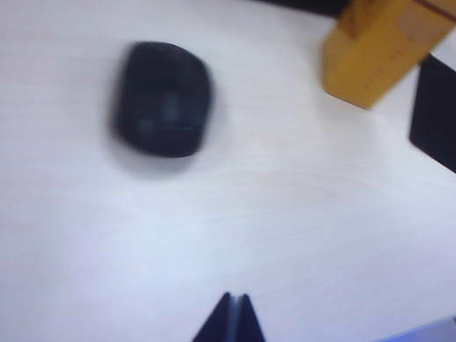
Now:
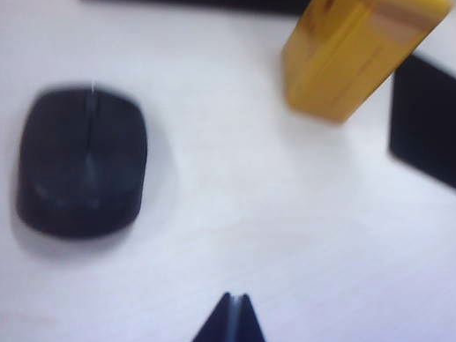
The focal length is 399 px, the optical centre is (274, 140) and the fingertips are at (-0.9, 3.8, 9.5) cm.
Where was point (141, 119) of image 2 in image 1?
[209, 75]
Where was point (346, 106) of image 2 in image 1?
[375, 91]
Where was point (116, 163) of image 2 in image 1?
[190, 102]
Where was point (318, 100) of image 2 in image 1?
[352, 84]
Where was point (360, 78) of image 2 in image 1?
[391, 65]
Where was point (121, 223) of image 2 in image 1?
[187, 151]
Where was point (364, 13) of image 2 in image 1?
[401, 8]
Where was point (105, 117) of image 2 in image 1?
[184, 68]
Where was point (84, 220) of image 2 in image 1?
[163, 140]
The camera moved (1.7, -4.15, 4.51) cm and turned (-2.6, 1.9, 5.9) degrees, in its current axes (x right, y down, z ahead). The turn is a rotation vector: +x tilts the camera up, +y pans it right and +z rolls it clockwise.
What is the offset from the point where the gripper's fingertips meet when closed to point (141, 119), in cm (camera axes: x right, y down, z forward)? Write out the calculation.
Match in image 1: (209, 75)
Lens distortion: small
With the camera's turn undone = (209, 75) rotated by (2.6, -1.9, -5.9) degrees = (187, 64)
Parallax in y = 64 − 119 = -55 px
Pixels from centre = 64 − 140 = -76 px
Depth = (focal length × move down − pixels from centre × move ahead) / parallax = (399 × (-4.15) − (-76) × 4.51) / (-55) = (-1655.85 − (-342.76)) / (-55) = -1313.09 / (-55) = 23.9 cm
Right of the camera = (x − centre x) × depth / focal length = (141 − 274) × 23.9 / 399 = -8.0 cm
Down from the camera = (y − centre y) × depth / focal length = (119 − 140) × 23.9 / 399 = -1.3 cm
Offset = (right, down, depth) − fingertips = (-8.0, -1.3, 23.9) − (-0.9, 3.8, 9.5) = (-7.1, -5.1, 14.4) cm
Between the fingers? no
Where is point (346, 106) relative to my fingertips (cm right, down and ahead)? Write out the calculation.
Match in image 1: (375, 91)
Lens distortion: small
With the camera's turn undone = (375, 91) rotated by (2.6, -1.9, -5.9) degrees = (355, 64)
Parallax in y = 64 − 106 = -42 px
Pixels from centre = 64 − 140 = -76 px
Depth = (focal length × move down − pixels from centre × move ahead) / parallax = (399 × (-4.15) − (-76) × 4.51) / (-42) = (-1655.85 − (-342.76)) / (-42) = -1313.09 / (-42) = 31.3 cm
Right of the camera = (x − centre x) × depth / focal length = (346 − 274) × 31.3 / 399 = 5.6 cm
Down from the camera = (y − centre y) × depth / focal length = (106 − 140) × 31.3 / 399 = -2.7 cm
Offset = (right, down, depth) − fingertips = (5.6, -2.7, 31.3) − (-0.9, 3.8, 9.5) = (6.5, -6.5, 21.8) cm
Between the fingers? no
